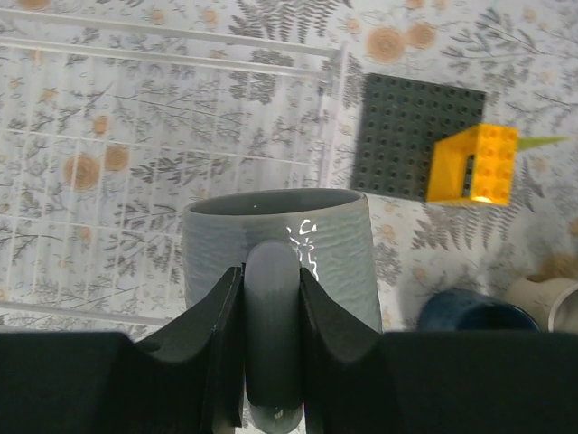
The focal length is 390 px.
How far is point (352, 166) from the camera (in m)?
0.42
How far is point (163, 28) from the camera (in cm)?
42.0
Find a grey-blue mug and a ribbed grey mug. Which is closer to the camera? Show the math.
Grey-blue mug: pixel (460, 309), depth ~ 35.5 cm
Ribbed grey mug: pixel (305, 225), depth ~ 15.2 cm
Compare the depths: 15.2 < 35.5
Answer: ribbed grey mug
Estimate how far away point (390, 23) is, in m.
0.42
